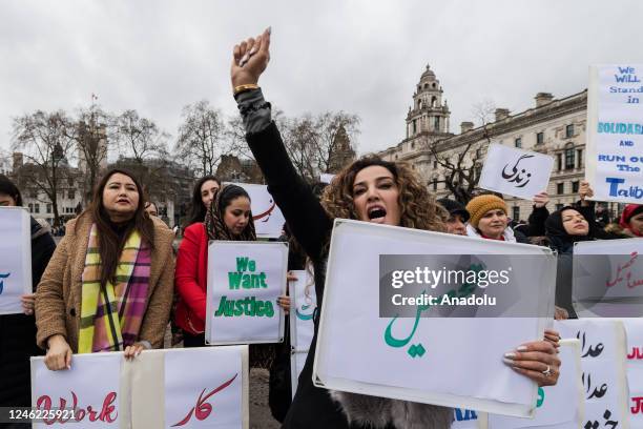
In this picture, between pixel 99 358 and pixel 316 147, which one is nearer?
pixel 99 358

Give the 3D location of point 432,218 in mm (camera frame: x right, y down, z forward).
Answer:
(402, 13, 1623)

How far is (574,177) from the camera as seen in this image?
51.7 metres

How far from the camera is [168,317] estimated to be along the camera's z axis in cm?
255

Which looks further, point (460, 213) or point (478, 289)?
point (460, 213)

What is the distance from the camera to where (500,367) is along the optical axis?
130 cm

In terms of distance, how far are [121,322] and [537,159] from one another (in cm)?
452

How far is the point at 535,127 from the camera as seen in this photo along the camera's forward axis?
55.8 meters

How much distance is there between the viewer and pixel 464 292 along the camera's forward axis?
1.34 metres

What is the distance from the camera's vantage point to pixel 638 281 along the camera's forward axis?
116 inches

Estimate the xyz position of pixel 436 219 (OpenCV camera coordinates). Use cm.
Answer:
(42, 2, 165)

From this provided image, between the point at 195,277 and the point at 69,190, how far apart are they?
178ft

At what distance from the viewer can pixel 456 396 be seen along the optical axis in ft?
4.20

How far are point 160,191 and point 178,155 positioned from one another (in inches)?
185

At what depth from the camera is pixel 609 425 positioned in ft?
8.82

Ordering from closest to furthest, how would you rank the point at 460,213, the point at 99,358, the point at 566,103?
the point at 99,358
the point at 460,213
the point at 566,103

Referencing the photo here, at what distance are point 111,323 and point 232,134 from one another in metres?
41.2

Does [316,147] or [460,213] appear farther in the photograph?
[316,147]

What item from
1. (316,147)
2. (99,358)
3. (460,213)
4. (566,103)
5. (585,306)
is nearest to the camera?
(99,358)

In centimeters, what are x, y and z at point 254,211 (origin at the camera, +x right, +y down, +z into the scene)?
(-92, -4, 614)

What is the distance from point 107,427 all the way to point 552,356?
209 centimetres

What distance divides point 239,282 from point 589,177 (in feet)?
9.23

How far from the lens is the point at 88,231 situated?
7.86 feet
